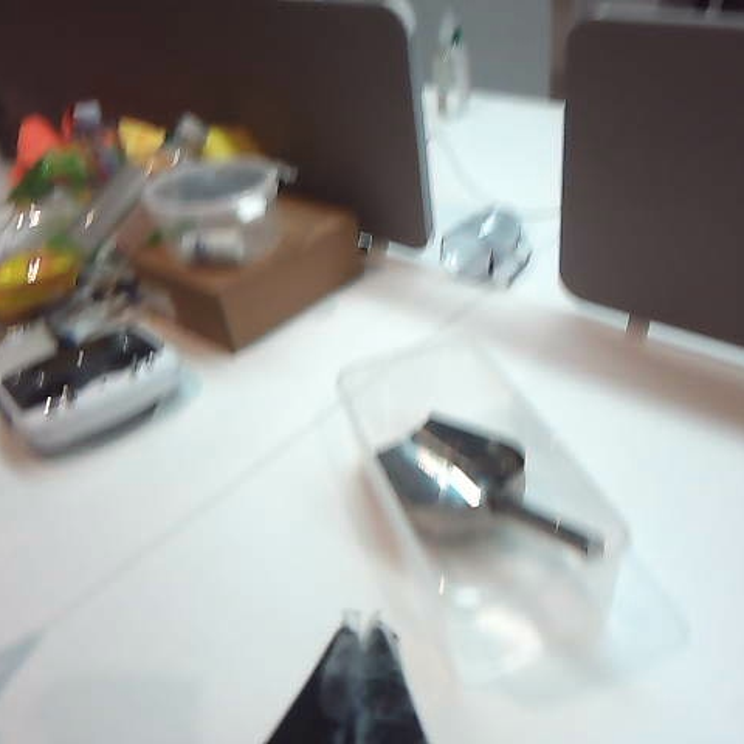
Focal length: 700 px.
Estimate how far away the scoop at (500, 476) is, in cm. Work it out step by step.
Physical size ≈ 8.1 cm
Opposite edges: (480, 531), (512, 444)
Apparent size = √((512 − 480)² + (531 − 444)²) = 93 px
Depth = focal length × physical size / apparent size = 700 × 8.1 / 93 = 61.0 cm
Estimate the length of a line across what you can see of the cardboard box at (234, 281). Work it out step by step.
Physical size ≈ 25.5 cm
Opposite edges: (168, 306), (357, 236)
Apparent size = √((357 − 168)² + (306 − 236)²) = 202 px
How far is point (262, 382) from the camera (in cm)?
80.1
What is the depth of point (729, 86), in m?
0.59
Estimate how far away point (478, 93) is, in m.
1.60
